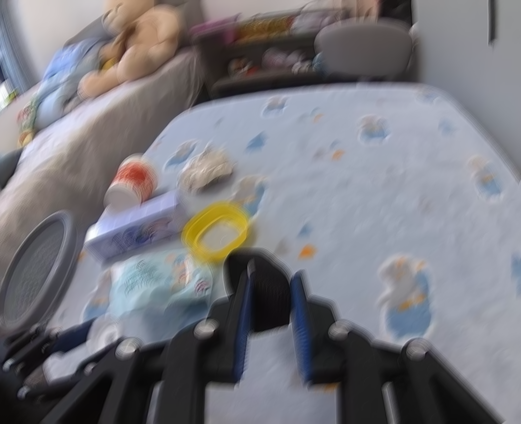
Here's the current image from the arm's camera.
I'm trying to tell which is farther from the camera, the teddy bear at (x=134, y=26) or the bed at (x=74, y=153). the teddy bear
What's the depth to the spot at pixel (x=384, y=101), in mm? about 456 mm
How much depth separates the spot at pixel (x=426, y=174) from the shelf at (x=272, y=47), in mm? about 1053 mm
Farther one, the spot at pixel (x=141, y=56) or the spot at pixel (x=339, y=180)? the spot at pixel (x=141, y=56)
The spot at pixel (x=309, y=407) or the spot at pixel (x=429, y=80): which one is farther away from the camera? the spot at pixel (x=429, y=80)
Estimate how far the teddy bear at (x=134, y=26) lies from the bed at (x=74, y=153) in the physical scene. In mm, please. about 1131 mm
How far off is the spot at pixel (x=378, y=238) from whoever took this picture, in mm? about 245 mm
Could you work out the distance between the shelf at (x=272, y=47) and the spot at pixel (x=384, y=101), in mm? about 1193 mm
